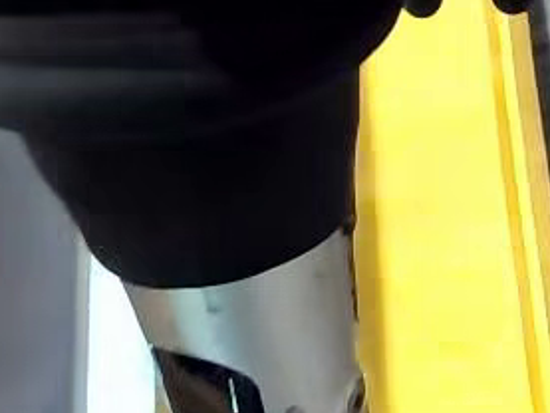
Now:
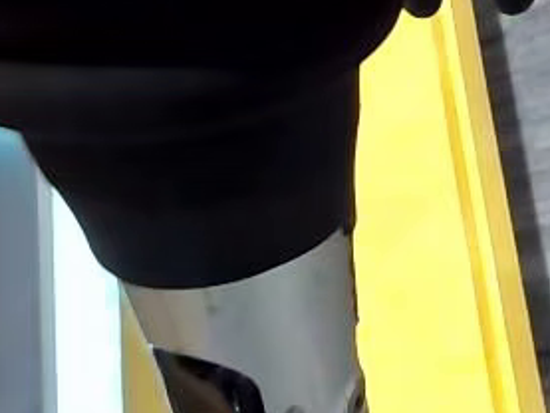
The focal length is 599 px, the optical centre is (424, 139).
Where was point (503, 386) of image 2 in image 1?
[544, 399]
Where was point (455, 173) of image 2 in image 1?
[504, 181]
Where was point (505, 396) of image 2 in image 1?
[545, 409]
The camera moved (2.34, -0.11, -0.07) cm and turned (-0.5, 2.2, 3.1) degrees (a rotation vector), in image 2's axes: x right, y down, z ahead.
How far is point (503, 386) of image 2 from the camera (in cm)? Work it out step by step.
Match in image 1: (544, 399)
Lens distortion: small
Without the rotation = (544, 399) rotated by (0.5, -2.2, -3.1) degrees = (533, 385)
Disparity in x = 533 - 503 = 30 px
Pixels from centre = 533 - 424 = 109 px
Depth = (focal length * move right - pixels from centre * move ahead) / disparity = (599 * 2.34 - 109 * (-0.07)) / 30 = (1401.66 - (-7.63)) / 30 = 1409.29 / 30 = 47.0 cm
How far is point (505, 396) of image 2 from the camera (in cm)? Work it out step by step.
Match in image 1: (545, 409)
Lens distortion: small
Without the rotation = (545, 409) rotated by (0.5, -2.2, -3.1) degrees = (535, 395)
Disparity in x = 535 - 505 = 30 px
Pixels from centre = 535 - 424 = 111 px
Depth = (focal length * move right - pixels from centre * move ahead) / disparity = (599 * 2.34 - 111 * (-0.07)) / 30 = (1401.66 - (-7.77)) / 30 = 1409.43 / 30 = 47.0 cm
